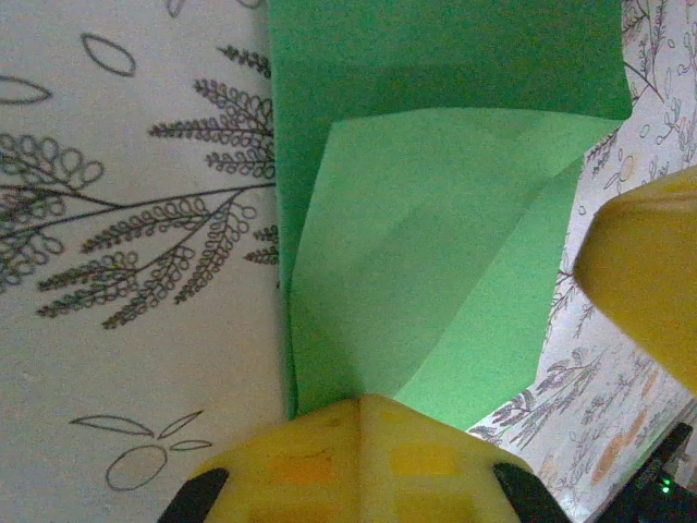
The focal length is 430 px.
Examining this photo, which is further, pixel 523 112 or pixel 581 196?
pixel 581 196

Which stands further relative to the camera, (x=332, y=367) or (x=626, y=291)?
(x=332, y=367)

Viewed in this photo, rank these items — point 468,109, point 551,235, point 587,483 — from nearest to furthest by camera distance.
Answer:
point 468,109, point 551,235, point 587,483

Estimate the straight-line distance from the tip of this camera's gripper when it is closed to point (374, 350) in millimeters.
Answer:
16

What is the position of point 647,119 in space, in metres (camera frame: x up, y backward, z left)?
(0.048, -0.140, -0.098)

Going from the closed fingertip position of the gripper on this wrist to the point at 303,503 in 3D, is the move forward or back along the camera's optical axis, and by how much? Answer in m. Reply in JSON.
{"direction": "back", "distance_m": 0.036}

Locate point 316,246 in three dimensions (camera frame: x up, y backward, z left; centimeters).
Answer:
(0.3, -7.2, 0.6)

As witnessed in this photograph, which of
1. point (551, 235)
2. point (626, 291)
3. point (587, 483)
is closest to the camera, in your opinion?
point (626, 291)

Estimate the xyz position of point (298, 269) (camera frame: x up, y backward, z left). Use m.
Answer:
(-0.001, -0.072, 0.009)

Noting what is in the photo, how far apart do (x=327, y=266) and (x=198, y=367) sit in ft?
0.088

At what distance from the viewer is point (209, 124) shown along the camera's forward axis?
0.056m

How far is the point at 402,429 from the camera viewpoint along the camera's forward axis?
7.5 cm

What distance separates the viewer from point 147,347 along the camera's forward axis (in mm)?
60

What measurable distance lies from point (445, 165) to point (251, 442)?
63 mm

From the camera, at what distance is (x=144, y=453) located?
65 millimetres

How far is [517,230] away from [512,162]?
20 mm

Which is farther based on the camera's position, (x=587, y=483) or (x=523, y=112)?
(x=587, y=483)

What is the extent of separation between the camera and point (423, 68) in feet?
0.242

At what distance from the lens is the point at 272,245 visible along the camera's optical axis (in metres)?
0.068

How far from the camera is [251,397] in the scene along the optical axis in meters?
0.075

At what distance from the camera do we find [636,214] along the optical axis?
0.198ft

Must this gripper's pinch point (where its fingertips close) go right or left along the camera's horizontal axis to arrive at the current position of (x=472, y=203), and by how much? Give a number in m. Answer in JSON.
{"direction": "right", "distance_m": 0.024}

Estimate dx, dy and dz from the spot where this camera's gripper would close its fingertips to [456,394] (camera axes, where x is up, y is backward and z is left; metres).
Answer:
(-0.002, -0.023, -0.027)

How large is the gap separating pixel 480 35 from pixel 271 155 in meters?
0.048

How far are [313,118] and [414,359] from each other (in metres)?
0.060

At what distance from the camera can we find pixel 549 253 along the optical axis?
0.122 m
